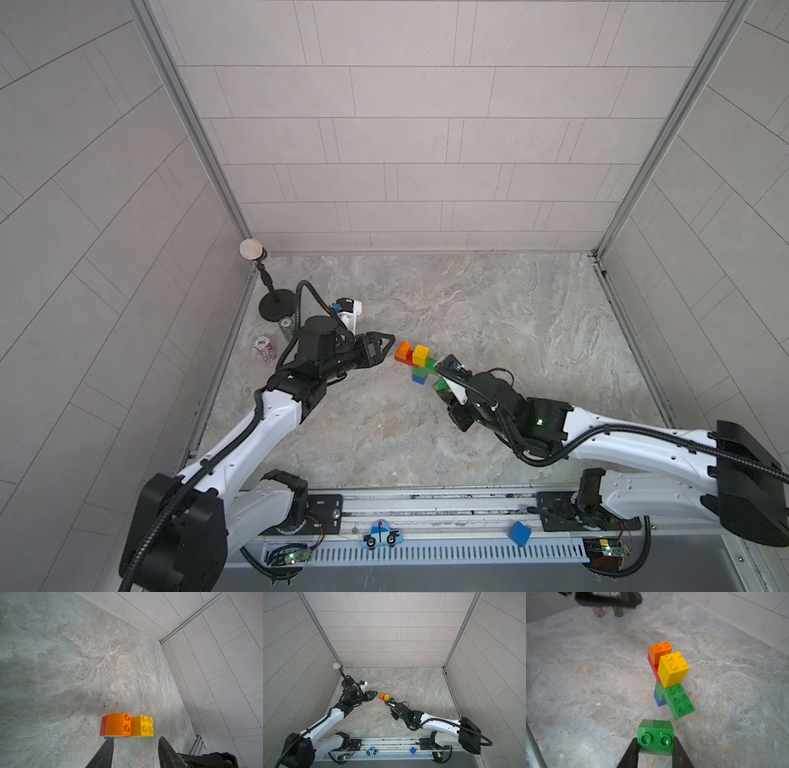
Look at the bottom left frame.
> From the camera, how far is the orange brick at (118, 724), in millimeters?
Roughly 153mm.
> I need the approach-axis distance from the fingertips to the yellow brick at (142, 726). Answer in millimeters.
Roughly 57mm.
> Determine the left-right offset of the yellow brick at (142, 726) from the fingertips. Answer in millimeters.
11mm right.
